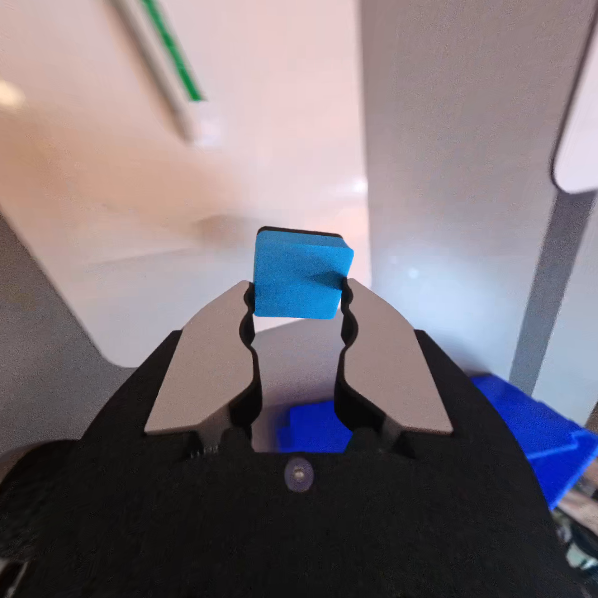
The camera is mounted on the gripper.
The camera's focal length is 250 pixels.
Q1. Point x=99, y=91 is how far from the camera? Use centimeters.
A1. about 13.9 cm

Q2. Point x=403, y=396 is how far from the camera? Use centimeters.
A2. about 6.9 cm

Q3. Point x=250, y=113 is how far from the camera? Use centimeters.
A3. about 15.6 cm

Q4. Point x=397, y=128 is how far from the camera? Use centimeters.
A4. about 17.6 cm

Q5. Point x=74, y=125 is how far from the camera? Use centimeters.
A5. about 14.2 cm

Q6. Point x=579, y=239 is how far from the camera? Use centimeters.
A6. about 25.2 cm

